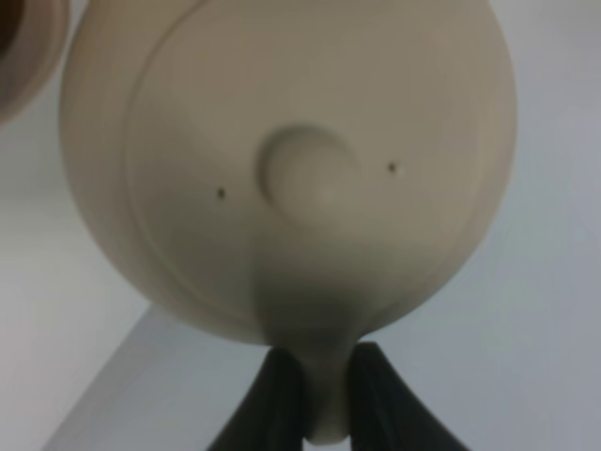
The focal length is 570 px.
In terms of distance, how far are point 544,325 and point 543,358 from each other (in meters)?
0.025

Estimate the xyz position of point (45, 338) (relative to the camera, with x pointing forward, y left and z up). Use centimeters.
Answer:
(30.3, 13.5, -5.9)

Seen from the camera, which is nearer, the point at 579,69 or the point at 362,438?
the point at 362,438

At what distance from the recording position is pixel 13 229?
23.2 cm

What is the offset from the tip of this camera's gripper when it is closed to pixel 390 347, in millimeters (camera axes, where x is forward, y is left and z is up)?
(281, -59, -54)

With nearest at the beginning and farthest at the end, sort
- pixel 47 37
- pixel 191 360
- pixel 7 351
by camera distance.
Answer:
pixel 47 37
pixel 7 351
pixel 191 360

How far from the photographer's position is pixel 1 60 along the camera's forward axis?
0.138m

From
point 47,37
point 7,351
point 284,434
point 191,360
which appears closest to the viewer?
point 284,434

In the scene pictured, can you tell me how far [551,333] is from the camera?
15.42 inches

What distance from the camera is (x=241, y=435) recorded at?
0.084m

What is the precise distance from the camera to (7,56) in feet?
0.451

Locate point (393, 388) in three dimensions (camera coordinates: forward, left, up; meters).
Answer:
(0.095, -0.015, -0.027)

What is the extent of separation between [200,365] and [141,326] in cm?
4.6

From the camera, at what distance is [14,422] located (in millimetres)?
335

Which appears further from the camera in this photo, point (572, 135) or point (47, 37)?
point (572, 135)

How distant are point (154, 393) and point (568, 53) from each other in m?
0.333

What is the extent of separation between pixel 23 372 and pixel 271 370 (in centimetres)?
25.7

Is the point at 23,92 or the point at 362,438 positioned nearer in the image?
the point at 362,438

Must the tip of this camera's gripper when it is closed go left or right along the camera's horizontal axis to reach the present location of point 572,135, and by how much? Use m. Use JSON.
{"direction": "right", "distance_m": 0.157}

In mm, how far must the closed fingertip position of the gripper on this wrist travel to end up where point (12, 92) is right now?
94

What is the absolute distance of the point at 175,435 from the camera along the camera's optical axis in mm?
388

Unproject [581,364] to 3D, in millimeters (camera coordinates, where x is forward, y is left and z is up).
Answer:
(394, -190, -94)

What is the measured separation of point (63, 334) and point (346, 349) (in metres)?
0.246

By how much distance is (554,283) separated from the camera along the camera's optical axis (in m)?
0.381

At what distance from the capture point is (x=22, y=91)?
0.134 metres

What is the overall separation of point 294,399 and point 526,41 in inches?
11.42

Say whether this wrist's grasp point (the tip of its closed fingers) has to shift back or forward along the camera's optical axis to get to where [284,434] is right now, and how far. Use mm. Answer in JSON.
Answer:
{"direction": "back", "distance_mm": 36}
